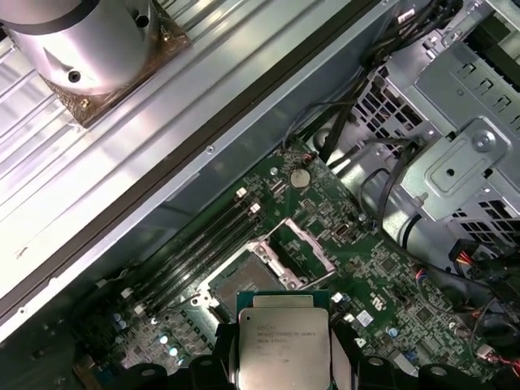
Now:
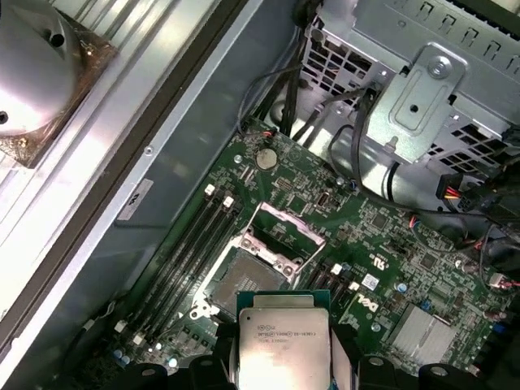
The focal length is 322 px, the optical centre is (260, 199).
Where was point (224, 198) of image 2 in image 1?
[252, 204]
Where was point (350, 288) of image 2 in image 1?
[345, 318]
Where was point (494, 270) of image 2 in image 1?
[484, 342]
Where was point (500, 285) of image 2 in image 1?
[486, 357]
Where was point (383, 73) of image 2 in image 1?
[430, 132]
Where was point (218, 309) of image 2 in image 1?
[217, 303]
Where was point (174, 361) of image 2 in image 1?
[165, 338]
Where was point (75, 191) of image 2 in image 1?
[118, 159]
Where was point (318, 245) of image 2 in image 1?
[327, 271]
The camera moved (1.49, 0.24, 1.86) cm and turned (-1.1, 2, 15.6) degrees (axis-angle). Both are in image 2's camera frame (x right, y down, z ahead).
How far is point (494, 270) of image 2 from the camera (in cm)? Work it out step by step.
Same point in image 1: (484, 342)
Lens distortion: small
Corrected for the turn = (484, 342) rotated by (1.1, -2, -15.6) degrees = (495, 270)
Shift in x = 495 − 494 = 1 px, too small to triangulate
Depth ≈ 30.0 cm
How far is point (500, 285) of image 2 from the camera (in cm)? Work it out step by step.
Same point in image 1: (486, 357)
Lens distortion: small
Corrected for the turn = (486, 357) rotated by (1.1, -2, -15.6) degrees = (500, 283)
Shift in y = 283 − 285 = -2 px, too small to triangulate
Depth ≈ 29.3 cm
